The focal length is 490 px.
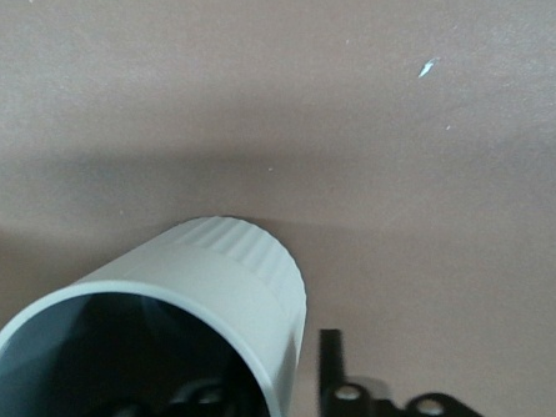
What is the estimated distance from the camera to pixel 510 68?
0.185 meters

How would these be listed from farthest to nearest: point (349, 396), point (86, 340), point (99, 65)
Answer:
point (99, 65) > point (86, 340) > point (349, 396)

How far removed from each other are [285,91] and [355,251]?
2.94 inches

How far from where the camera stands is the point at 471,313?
0.206 m

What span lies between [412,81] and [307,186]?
6.2cm

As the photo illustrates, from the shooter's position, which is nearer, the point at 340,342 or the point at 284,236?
the point at 340,342

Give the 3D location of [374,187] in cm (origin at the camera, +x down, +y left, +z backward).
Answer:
(-0.9, -4.1, -20.3)

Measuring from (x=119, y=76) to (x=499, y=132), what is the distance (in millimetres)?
161

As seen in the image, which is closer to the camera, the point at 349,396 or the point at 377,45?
the point at 349,396

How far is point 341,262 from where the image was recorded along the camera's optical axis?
0.692 feet

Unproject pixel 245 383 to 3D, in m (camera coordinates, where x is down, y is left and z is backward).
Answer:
(0.047, 0.008, -0.134)

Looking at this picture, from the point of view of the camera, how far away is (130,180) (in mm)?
217

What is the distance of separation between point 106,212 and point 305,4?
125 millimetres

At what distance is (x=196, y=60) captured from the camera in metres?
0.204

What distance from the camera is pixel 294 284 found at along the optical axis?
197mm

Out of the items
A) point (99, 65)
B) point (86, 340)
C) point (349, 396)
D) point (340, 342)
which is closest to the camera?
point (349, 396)

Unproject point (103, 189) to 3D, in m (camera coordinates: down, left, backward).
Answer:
(-0.009, 0.076, -0.220)

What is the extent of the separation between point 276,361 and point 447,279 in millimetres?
104

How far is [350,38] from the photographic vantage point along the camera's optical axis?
0.193 meters

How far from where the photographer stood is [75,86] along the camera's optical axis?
0.691 ft

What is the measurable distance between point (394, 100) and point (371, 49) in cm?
2.3

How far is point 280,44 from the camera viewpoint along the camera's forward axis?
19.8 centimetres

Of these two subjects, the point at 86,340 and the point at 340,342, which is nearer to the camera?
the point at 340,342
